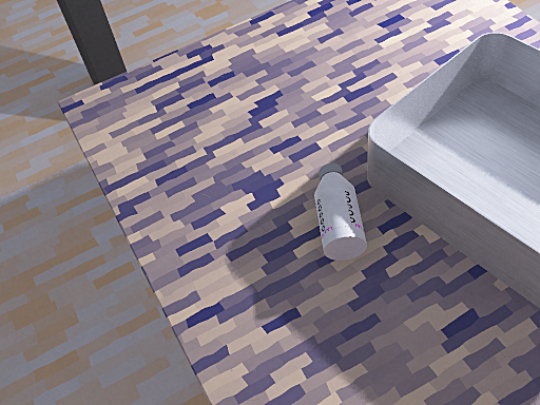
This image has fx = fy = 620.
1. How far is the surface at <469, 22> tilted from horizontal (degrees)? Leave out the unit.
0
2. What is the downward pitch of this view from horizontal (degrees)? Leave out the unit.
53
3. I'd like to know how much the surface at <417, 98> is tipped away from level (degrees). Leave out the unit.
90
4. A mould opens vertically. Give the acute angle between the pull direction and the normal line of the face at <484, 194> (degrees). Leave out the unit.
0
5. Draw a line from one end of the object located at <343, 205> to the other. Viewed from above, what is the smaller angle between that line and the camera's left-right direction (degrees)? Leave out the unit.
85
